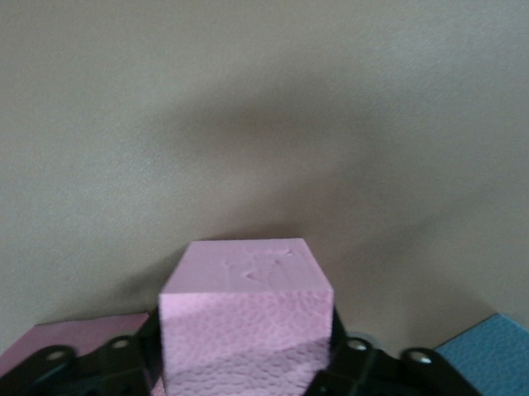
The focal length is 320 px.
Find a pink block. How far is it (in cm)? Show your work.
Location: (246, 304)
Endpoints: (161, 317), (331, 317)
Apparent size = 331 - 161 = 170 px
Real size ≈ 6.1 cm
Distance = focal length * real size / apparent size = 320 * 6.1 / 170 = 11.5 cm
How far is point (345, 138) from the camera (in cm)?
16.6
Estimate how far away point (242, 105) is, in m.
0.160
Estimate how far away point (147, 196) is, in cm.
16.5
